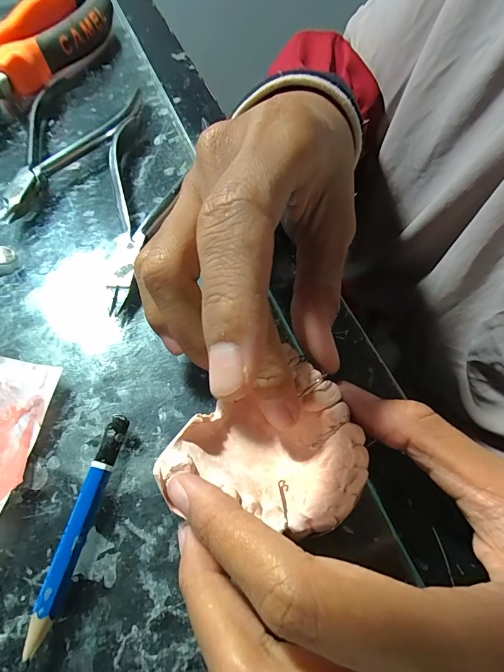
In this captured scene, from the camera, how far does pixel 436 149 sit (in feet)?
0.811

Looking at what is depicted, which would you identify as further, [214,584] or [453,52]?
[453,52]

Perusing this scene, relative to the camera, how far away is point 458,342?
266 millimetres

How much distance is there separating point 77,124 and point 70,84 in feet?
0.126

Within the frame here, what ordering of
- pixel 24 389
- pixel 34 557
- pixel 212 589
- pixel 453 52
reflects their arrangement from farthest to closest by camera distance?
pixel 453 52 → pixel 24 389 → pixel 34 557 → pixel 212 589

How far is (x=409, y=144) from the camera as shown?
26.2 centimetres

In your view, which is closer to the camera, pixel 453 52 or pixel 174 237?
pixel 174 237

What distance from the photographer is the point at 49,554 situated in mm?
108

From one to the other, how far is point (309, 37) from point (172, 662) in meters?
0.363

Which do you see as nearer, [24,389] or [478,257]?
[24,389]

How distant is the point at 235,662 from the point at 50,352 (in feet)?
0.417

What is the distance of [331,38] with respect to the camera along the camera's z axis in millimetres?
276

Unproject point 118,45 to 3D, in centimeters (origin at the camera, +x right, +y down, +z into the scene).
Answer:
(-9.8, -20.7, 26.3)

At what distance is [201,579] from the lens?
86mm

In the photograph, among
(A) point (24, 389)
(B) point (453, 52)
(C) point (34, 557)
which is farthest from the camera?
(B) point (453, 52)

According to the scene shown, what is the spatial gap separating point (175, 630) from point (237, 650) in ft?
0.144

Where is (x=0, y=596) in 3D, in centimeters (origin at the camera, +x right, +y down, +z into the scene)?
(-8.1, 8.4, 10.2)

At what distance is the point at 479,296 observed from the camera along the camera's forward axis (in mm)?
242

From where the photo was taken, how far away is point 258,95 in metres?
0.155

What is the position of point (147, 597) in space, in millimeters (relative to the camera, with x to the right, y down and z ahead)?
(-34, 84, 105)

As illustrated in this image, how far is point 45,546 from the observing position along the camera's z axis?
10.9 cm

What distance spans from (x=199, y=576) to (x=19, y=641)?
0.067 meters

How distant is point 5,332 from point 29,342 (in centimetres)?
1.3
